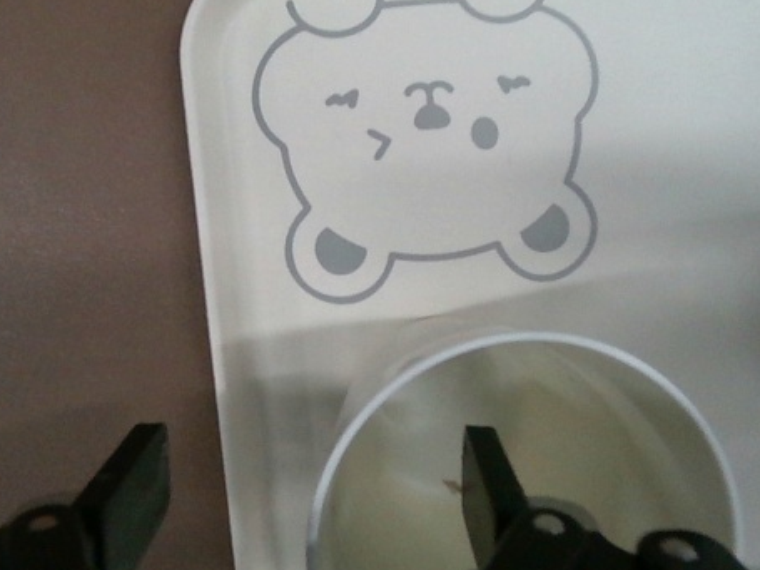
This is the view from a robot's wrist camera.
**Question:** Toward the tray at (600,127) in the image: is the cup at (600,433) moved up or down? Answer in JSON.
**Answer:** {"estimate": "up"}

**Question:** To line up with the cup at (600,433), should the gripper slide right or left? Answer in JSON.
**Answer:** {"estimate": "right"}

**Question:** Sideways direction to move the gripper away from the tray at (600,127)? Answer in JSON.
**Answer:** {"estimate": "left"}

